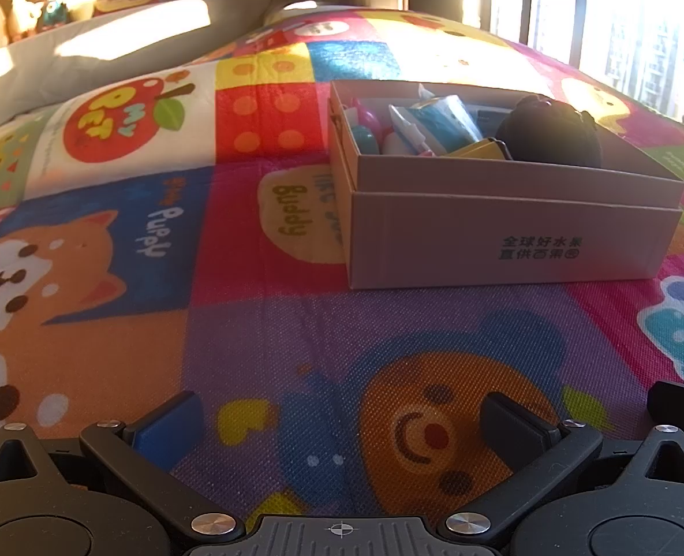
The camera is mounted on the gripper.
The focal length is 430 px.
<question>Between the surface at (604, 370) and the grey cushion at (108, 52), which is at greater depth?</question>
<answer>The grey cushion at (108, 52)</answer>
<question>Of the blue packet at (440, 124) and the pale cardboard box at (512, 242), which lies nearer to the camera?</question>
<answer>The pale cardboard box</answer>
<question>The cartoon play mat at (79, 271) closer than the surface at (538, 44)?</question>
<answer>Yes</answer>
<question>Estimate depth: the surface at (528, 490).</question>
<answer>0.067 metres</answer>
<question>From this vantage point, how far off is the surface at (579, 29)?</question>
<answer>2.278 metres</answer>
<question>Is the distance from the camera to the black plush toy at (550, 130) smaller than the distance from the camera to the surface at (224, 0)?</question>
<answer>Yes</answer>
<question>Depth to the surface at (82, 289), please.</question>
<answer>0.215 metres</answer>
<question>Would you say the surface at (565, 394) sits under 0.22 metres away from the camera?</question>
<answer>Yes</answer>
